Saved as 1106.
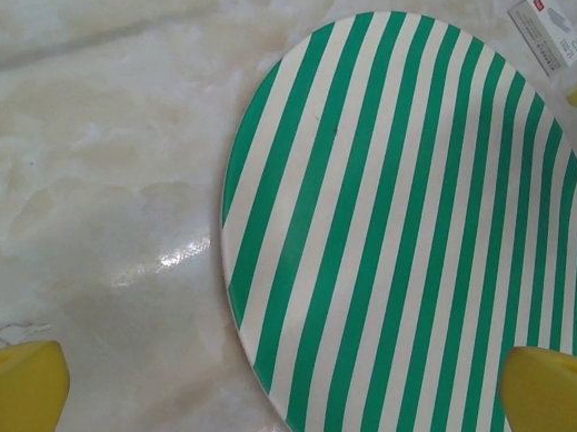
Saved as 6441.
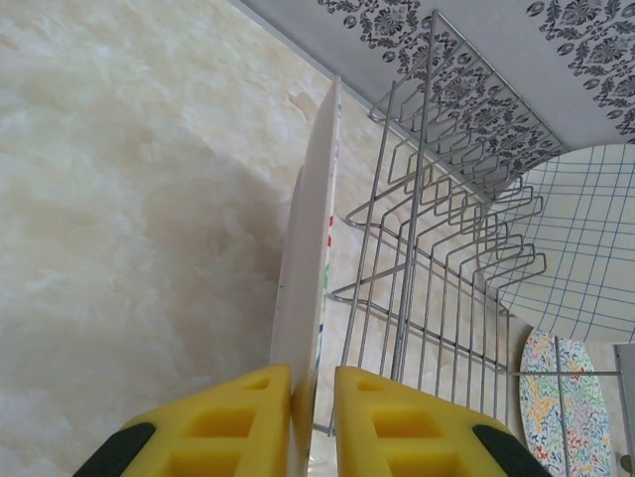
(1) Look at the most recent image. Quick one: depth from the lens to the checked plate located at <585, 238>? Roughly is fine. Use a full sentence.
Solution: The photo places the checked plate located at <585, 238> at a depth of 46 cm.
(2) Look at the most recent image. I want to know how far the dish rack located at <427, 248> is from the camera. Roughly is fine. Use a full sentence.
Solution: The dish rack located at <427, 248> sits 46 cm from the camera.
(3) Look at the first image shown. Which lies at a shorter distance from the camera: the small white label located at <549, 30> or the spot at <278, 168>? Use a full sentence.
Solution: Between the small white label located at <549, 30> and the spot at <278, 168>, the one that comes first in depth is the spot at <278, 168>.
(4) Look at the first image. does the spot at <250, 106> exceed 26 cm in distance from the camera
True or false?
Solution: false
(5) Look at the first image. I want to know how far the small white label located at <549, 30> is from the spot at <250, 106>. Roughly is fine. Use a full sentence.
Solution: The Euclidean distance from the small white label located at <549, 30> to the spot at <250, 106> measures 23 cm.
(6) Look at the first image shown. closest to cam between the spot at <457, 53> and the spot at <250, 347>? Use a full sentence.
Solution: For the spot at <457, 53> versus the spot at <250, 347>, closer to the camera is the spot at <250, 347>.
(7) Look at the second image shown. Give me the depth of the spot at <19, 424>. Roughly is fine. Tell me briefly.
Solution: The camera depth at the spot at <19, 424> is 21 cm.
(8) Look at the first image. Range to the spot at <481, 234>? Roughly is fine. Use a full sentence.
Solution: Relative to the camera, the spot at <481, 234> sits at a depth of 25 cm.
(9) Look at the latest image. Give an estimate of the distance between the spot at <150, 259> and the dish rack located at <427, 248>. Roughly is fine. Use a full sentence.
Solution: A straight line from the spot at <150, 259> to the dish rack located at <427, 248> would be 31 cm long.
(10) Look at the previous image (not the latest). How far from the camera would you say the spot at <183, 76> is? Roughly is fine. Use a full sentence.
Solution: Along the camera's viewing axis, the spot at <183, 76> is 19 cm out.
